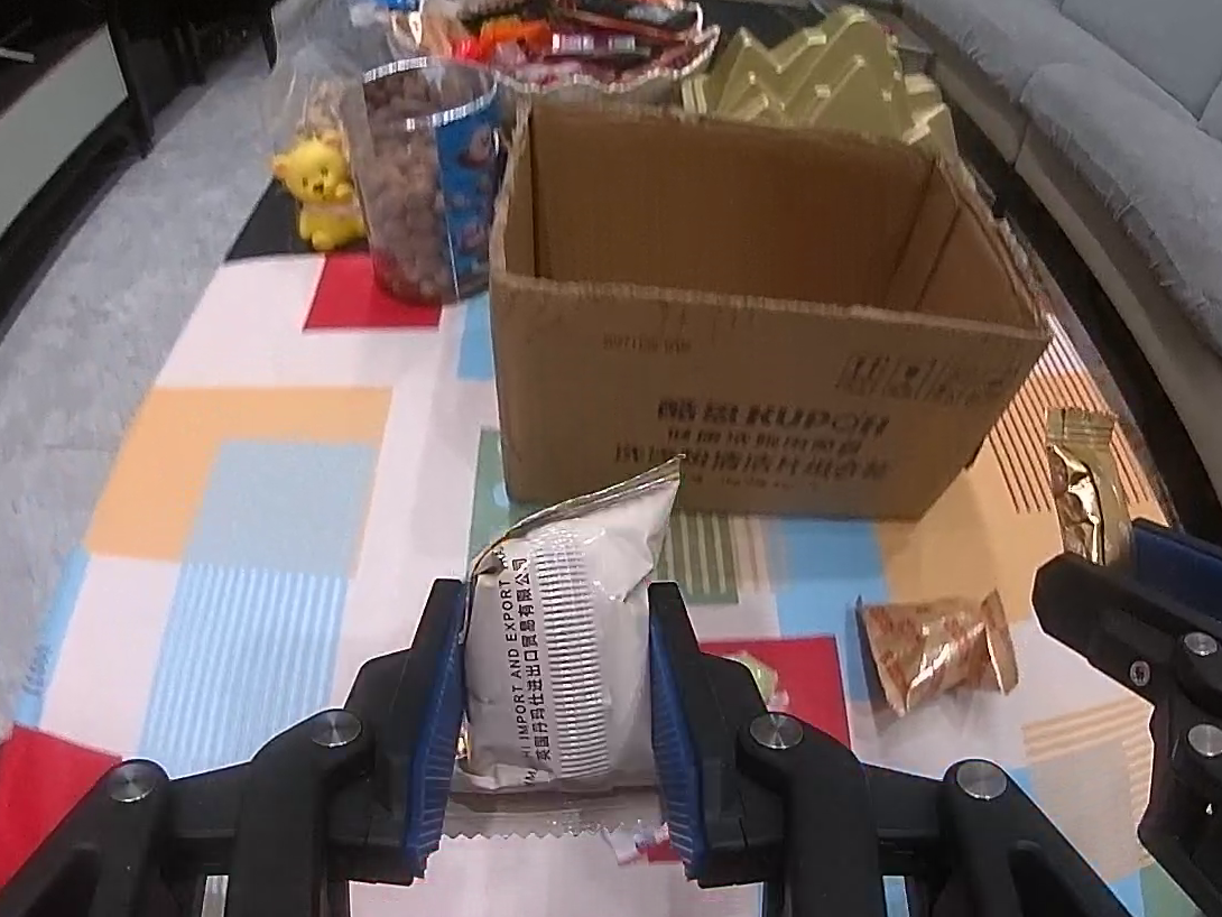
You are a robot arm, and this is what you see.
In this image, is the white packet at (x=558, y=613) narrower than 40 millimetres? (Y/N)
Y.
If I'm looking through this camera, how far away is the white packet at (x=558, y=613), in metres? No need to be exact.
0.10
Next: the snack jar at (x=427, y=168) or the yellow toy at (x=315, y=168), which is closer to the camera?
snack jar
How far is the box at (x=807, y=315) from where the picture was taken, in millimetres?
233
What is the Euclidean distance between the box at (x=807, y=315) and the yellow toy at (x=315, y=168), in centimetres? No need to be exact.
38
